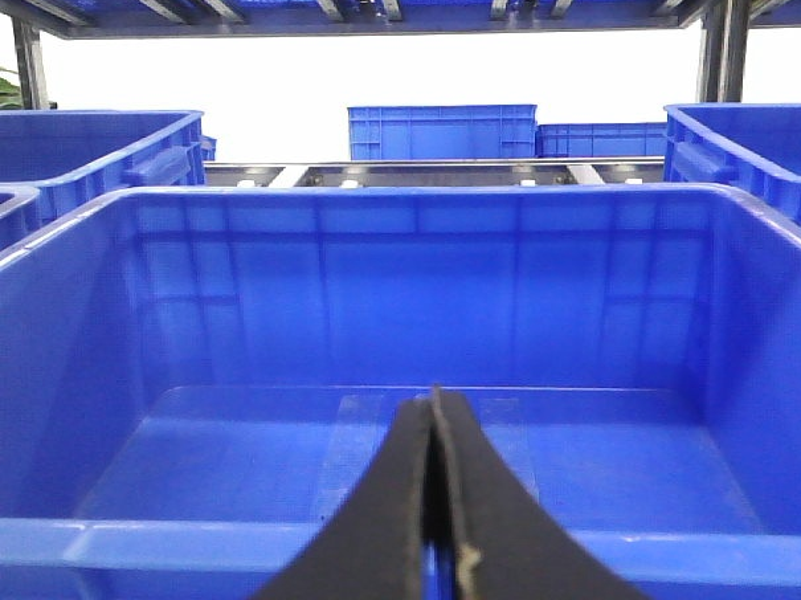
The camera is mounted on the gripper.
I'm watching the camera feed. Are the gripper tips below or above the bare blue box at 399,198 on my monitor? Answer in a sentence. In the image, the gripper tips are below the bare blue box at 399,198.
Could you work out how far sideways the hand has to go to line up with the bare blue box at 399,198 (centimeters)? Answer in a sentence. To be in line with the bare blue box at 399,198, the fingertips should slide 2.0 cm to the left.
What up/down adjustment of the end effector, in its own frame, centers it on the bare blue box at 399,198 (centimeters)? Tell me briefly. Move 4.1 cm down.
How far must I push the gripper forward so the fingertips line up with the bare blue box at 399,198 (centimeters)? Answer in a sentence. Depth-wise, along the approach, the bare blue box at 399,198 lies in front of the fingers by 33.7 cm.
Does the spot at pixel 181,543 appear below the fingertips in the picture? Yes.
